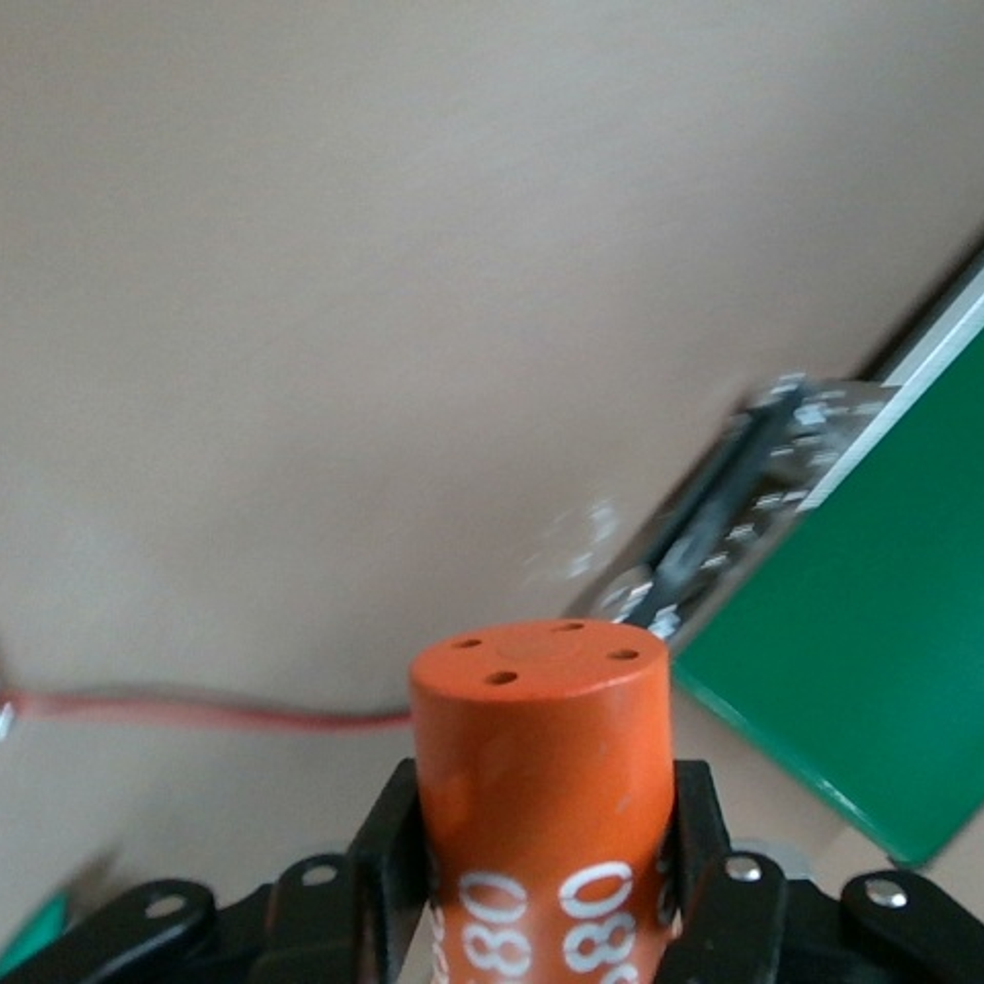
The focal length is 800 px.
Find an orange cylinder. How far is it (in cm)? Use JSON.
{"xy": [542, 718], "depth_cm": 11.8}
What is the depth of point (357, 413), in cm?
31.3
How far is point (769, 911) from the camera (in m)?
0.104
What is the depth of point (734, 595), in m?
0.286
